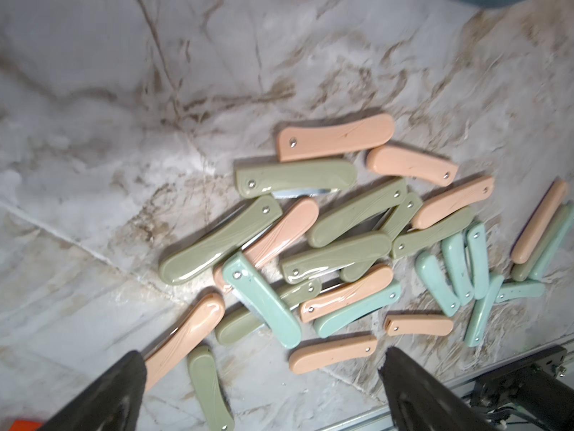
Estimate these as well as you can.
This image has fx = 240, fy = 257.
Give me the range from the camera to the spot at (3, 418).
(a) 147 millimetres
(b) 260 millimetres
a
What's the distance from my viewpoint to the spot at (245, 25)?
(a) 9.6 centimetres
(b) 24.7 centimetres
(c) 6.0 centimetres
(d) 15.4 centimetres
d
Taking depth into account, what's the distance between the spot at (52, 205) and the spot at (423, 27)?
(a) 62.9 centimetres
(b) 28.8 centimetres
b
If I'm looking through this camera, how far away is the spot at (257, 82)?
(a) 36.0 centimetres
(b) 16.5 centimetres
b
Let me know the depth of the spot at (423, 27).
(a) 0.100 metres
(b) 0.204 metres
b
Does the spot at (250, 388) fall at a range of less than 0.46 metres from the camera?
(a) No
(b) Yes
b
